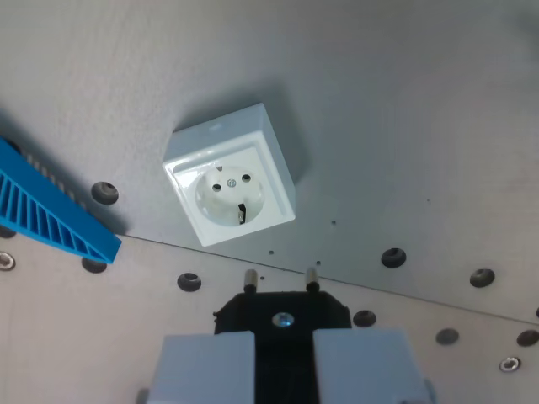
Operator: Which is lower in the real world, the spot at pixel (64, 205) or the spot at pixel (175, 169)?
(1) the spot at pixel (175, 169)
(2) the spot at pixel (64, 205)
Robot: 2
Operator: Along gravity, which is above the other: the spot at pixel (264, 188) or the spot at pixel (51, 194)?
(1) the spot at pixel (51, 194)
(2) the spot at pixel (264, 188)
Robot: 2
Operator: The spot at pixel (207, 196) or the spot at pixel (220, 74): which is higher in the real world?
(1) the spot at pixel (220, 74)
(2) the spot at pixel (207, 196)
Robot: 2
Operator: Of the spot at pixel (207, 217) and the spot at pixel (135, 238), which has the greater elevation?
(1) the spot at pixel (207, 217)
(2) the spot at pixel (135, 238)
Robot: 1
